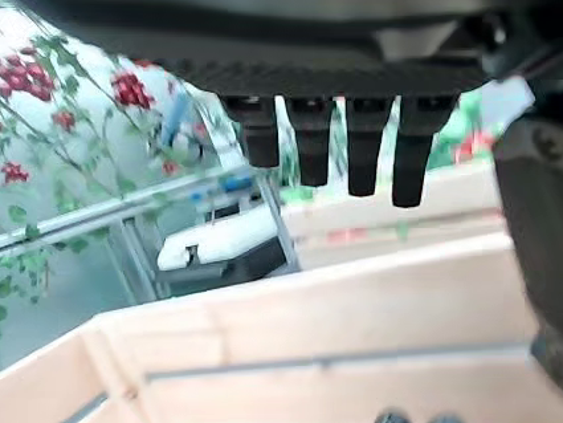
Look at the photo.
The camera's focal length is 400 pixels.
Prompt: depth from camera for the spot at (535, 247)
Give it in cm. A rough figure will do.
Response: Estimated at 7 cm.

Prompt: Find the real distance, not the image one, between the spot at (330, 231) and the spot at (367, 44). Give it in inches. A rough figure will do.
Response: Roughly 23 in in a straight line.

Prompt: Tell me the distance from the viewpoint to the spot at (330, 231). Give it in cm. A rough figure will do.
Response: Estimated at 63 cm.

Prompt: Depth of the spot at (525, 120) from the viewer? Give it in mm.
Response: The camera is 66 mm from the spot at (525, 120).

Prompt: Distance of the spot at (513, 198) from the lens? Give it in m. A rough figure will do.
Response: I'd say 0.07 m.

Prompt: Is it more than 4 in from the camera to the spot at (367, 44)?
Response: no

